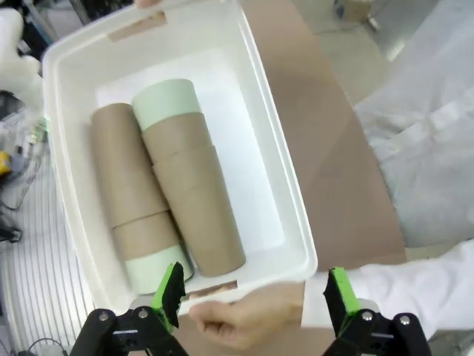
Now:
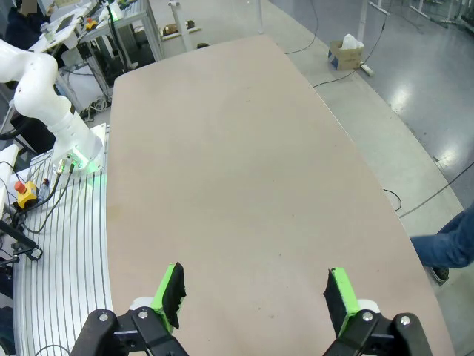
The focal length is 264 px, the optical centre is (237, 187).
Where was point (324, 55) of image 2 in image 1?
[329, 2]
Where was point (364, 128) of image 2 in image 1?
[364, 87]
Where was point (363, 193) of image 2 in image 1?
[374, 206]
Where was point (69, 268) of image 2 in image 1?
[51, 251]
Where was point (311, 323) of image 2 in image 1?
[305, 342]
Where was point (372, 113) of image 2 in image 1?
[374, 71]
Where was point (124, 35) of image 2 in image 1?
out of view
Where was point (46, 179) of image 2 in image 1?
[19, 147]
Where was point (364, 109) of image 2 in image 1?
[366, 66]
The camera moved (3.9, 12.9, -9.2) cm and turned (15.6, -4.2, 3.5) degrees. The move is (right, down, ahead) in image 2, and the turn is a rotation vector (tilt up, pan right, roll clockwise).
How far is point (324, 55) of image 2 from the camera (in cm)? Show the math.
Same point in image 1: (329, 2)
Lens distortion: too large to triangulate
Depth by eye ≈ 231.6 cm
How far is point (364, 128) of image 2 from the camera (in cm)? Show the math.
Same point in image 1: (364, 87)
Lens distortion: too large to triangulate
Depth by eye ≈ 175.3 cm
